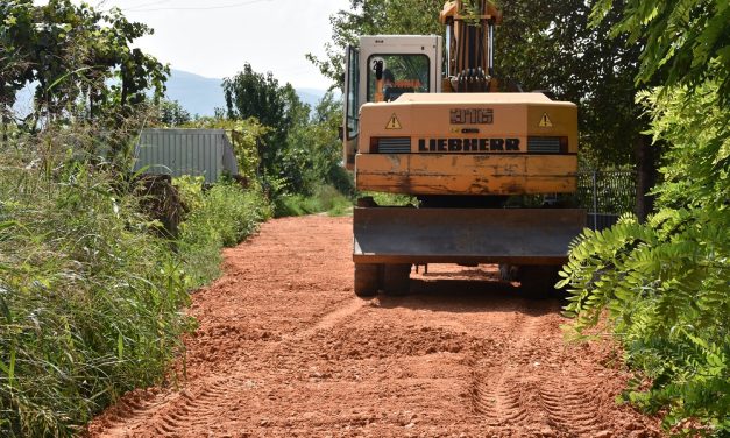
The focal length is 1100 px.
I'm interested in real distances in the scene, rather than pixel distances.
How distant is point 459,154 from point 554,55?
6767 millimetres

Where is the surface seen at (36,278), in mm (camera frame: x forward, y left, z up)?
(6234, 1857, -339)

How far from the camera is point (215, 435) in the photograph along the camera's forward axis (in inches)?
237

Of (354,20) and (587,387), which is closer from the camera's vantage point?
(587,387)

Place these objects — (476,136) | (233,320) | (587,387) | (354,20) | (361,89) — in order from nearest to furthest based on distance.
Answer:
(587,387), (233,320), (476,136), (361,89), (354,20)

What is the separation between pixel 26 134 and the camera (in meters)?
8.62

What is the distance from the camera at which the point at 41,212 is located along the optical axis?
24.5ft

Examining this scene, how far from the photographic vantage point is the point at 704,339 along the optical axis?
5.00m

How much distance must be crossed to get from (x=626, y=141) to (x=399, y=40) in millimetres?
4890

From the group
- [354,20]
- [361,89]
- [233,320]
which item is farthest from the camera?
[354,20]

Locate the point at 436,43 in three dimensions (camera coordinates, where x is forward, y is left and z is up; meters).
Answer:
(15.00, -0.97, 2.38)

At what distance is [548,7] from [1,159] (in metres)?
12.4

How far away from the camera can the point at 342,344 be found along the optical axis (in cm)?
901

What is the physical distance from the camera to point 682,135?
5914mm

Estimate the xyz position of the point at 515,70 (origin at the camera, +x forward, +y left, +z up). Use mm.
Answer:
(19312, -2631, 2600)

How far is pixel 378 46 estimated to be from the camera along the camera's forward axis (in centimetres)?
1517

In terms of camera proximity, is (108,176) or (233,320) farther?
(233,320)

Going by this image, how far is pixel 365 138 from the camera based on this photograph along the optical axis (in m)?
12.7

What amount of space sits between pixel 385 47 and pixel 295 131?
45.3 metres

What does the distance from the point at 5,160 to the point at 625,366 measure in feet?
15.1

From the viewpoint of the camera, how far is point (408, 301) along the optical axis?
12219mm

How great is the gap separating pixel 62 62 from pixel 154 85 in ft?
13.0

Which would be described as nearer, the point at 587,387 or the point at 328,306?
the point at 587,387
